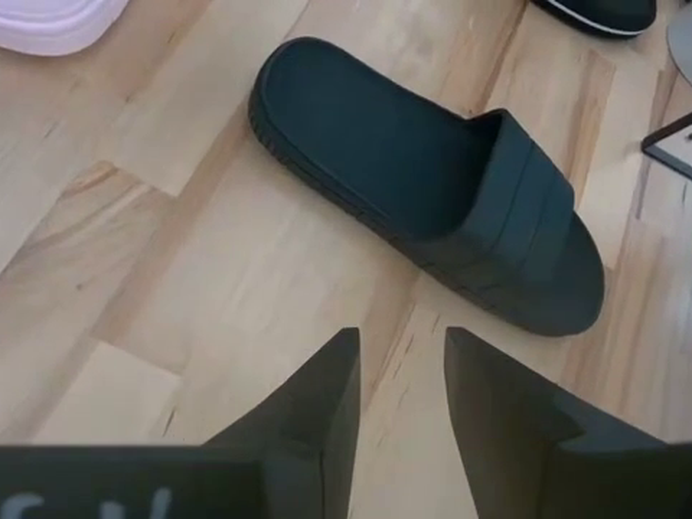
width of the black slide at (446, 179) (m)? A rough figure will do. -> About 0.09 m
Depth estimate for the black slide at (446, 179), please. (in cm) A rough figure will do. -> About 27 cm
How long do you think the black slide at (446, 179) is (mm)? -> About 235 mm
